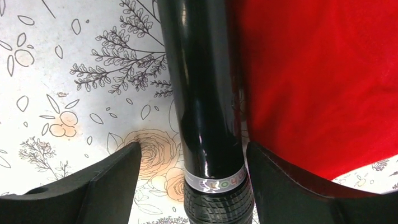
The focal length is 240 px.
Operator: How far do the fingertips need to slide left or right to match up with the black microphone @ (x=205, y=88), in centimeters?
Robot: Right: 0.5 cm.
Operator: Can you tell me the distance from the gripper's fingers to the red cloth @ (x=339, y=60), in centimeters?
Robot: 9.4 cm.
